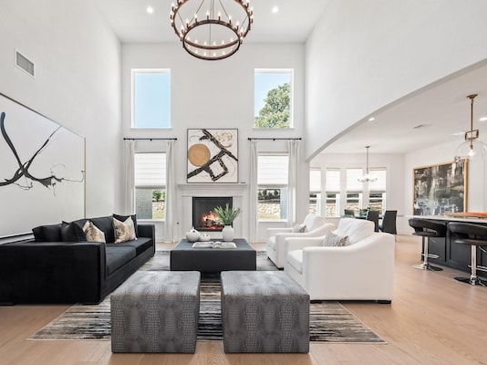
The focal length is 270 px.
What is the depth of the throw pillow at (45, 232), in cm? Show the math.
Edge pixels: (33, 234), (61, 232)
Real span ≈ 32.5 cm
Apparent span = √((61 - 33)² + (234 - 232)²) = 28 px
Depth = focal length × real span / apparent span = 270 × 32.5 / 28 = 313.4 cm
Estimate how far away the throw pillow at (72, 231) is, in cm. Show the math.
Edge pixels: (60, 234), (85, 234)
Real span ≈ 28.6 cm
Apparent span = 85 - 60 = 25 px
Depth = focal length × real span / apparent span = 270 × 28.6 / 25 = 308.9 cm
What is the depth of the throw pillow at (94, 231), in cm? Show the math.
Edge pixels: (84, 224), (104, 242)
Real span ≈ 37.7 cm
Apparent span = √((104 - 84)² + (242 - 224)²) = 27 px
Depth = focal length × real span / apparent span = 270 × 37.7 / 27 = 377.0 cm
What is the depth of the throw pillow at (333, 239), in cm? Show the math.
Edge pixels: (323, 238), (347, 243)
Real span ≈ 28.6 cm
Apparent span = √((347 - 323)² + (243 - 238)²) = 25 px
Depth = focal length × real span / apparent span = 270 × 28.6 / 25 = 308.9 cm
